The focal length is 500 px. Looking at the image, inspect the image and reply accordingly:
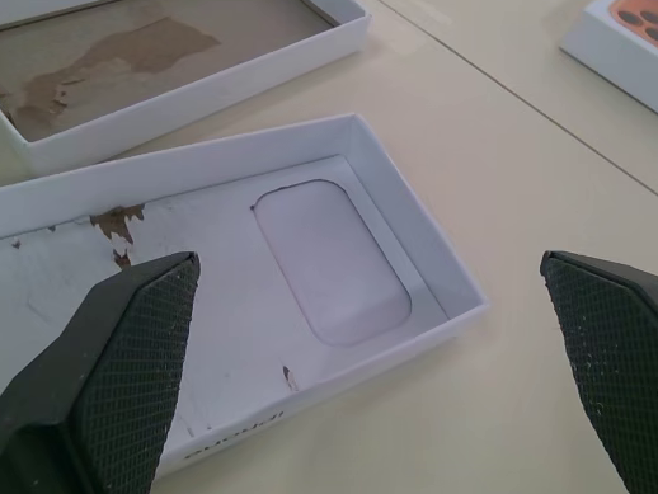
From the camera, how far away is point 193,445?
14.9 centimetres

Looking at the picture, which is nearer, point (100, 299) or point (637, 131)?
point (100, 299)

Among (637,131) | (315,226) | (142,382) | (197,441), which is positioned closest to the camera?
(142,382)

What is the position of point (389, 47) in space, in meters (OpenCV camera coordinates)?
(0.037, -0.121, 0.301)

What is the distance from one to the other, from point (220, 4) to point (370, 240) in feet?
0.576

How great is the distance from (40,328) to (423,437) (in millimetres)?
135

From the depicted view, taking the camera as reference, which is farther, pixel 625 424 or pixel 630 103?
pixel 630 103

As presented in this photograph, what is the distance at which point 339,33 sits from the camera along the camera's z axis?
0.263 m

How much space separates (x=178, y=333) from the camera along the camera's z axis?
0.297 ft

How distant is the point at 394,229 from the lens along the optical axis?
0.221 metres

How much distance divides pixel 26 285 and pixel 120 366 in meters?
0.133

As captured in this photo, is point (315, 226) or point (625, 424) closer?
point (625, 424)

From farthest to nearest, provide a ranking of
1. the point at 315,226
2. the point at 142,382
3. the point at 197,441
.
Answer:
the point at 315,226, the point at 197,441, the point at 142,382

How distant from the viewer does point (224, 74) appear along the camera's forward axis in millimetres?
220

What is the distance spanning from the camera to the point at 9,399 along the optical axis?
0.059 metres

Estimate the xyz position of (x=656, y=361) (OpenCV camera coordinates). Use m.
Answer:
(0.045, 0.016, 0.069)

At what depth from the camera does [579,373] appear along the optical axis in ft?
0.292

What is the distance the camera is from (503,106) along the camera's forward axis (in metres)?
0.289

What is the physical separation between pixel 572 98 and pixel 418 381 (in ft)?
0.732

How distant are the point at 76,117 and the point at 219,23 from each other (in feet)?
0.342

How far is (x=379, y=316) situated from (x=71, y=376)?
0.473ft

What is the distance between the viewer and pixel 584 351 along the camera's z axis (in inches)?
3.45

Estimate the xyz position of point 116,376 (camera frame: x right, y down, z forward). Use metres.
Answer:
(-0.028, 0.017, 0.066)
